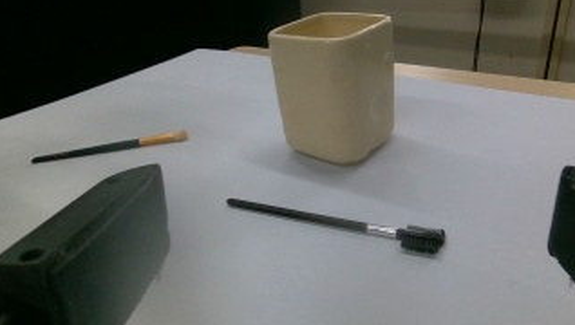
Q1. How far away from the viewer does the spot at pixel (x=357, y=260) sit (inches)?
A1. approximately 9.5 in

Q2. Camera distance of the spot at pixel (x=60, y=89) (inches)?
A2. approximately 34.9 in

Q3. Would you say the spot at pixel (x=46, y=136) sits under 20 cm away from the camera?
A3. no

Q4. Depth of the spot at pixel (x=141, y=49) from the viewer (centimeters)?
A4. approximately 101.3 cm

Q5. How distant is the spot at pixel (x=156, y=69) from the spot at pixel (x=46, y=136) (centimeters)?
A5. approximately 23.7 cm

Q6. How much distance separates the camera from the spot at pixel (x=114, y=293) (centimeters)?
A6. approximately 7.0 cm

